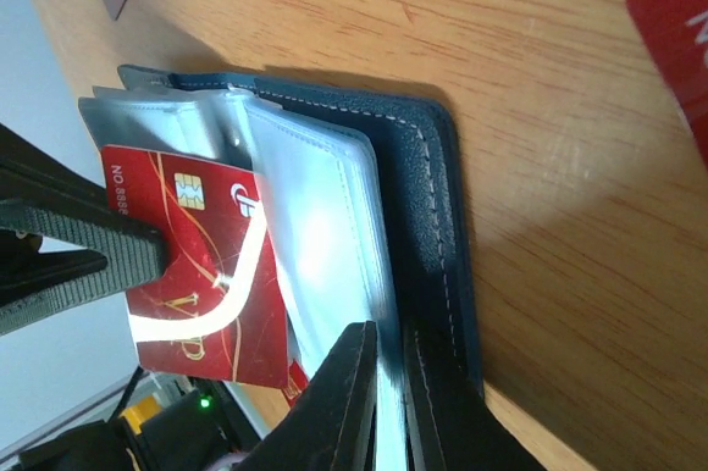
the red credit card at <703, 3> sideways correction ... 1.0 in right
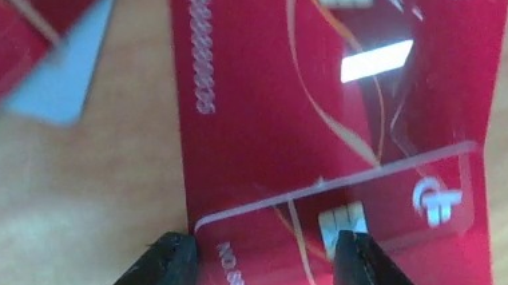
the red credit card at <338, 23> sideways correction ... 0.4 in right
